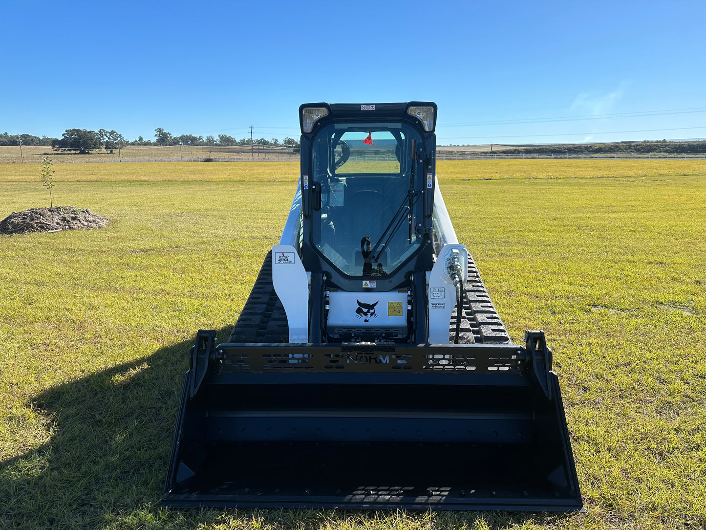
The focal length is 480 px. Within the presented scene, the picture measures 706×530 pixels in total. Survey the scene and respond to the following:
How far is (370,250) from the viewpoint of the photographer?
471cm

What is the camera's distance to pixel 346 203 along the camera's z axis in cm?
492

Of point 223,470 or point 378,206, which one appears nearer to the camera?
point 223,470

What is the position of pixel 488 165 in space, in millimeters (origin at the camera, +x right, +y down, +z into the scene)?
(14948, -10981, 52781)

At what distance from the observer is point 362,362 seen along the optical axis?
3.54 m

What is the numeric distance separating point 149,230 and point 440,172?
3248cm

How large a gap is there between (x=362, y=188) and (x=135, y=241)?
9.17 m

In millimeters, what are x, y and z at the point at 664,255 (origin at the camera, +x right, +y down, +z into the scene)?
(6543, -190, 10047)

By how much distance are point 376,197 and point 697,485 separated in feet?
11.5

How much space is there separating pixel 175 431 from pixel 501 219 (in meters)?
13.7

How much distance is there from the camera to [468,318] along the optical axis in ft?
17.3

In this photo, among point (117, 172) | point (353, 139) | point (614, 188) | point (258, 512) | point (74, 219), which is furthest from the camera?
point (117, 172)

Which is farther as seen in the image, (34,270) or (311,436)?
(34,270)

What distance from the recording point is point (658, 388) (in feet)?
15.6

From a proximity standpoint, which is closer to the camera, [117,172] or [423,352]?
[423,352]

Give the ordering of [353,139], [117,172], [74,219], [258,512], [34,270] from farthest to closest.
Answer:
1. [117,172]
2. [74,219]
3. [34,270]
4. [353,139]
5. [258,512]

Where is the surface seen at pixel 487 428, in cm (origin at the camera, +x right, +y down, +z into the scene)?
(101, 123, 360)

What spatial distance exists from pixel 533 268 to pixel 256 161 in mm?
64149

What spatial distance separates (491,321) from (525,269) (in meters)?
4.62

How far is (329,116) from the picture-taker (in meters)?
4.55

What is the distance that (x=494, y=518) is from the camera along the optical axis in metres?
3.16

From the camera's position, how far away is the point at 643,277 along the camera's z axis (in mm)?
8453

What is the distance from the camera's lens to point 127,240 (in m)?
12.2
